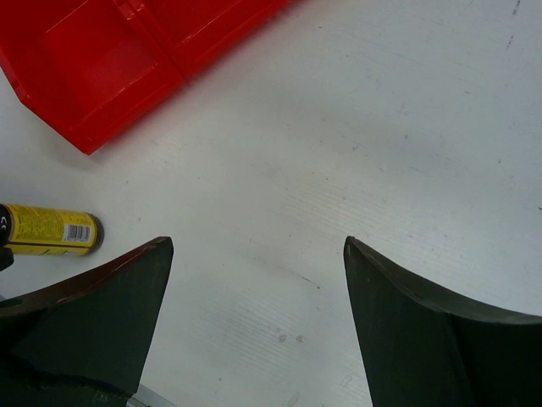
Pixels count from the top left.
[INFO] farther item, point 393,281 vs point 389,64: point 389,64
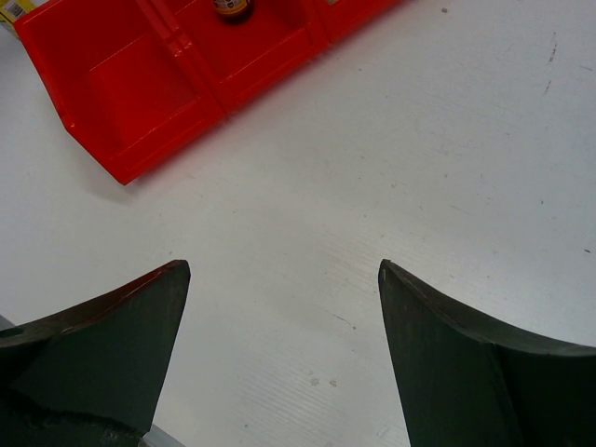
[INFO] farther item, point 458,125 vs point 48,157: point 48,157
